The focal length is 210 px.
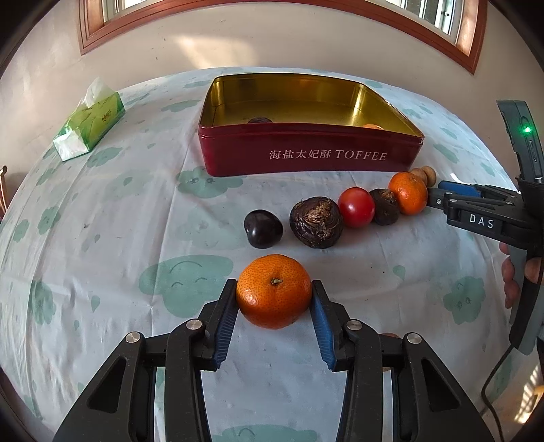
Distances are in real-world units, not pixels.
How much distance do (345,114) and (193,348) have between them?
34.1 centimetres

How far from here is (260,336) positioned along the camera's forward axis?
113mm

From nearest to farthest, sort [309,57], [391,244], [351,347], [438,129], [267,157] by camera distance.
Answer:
[351,347] < [391,244] < [267,157] < [438,129] < [309,57]

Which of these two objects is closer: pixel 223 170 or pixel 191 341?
pixel 191 341

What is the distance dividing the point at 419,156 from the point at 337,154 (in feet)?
0.53

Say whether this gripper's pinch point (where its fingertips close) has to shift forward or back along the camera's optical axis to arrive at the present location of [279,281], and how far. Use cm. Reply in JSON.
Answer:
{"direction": "back", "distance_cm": 3.0}

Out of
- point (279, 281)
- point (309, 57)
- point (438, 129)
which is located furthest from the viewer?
point (309, 57)

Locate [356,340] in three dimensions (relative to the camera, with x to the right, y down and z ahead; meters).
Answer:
(0.032, 0.042, 0.067)

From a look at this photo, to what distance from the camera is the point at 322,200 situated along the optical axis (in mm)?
140

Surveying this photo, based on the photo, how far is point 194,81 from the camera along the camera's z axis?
0.37 meters

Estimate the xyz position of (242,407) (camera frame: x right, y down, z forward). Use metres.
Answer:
(-0.017, 0.102, 0.087)

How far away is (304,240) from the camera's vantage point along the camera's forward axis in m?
0.14

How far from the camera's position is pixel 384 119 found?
0.24 m

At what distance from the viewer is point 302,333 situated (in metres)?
0.12

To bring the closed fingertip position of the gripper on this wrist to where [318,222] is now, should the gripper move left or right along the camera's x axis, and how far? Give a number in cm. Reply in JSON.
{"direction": "right", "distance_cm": 3.0}

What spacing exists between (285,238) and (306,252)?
0.02m

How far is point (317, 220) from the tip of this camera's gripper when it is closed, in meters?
0.05

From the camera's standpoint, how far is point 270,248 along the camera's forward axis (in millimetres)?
146

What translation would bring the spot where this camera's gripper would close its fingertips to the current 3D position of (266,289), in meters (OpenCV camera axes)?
(-0.003, -0.006, -0.033)

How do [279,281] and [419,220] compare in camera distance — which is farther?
[419,220]

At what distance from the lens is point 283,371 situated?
0.333 ft

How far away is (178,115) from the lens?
261 mm

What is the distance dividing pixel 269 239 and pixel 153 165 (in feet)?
0.53

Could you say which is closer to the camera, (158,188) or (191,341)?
(191,341)

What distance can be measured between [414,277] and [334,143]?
13.2cm

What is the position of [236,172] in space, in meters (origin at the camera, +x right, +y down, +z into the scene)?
(-0.033, -0.052, 0.183)

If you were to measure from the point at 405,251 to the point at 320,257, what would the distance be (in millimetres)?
76
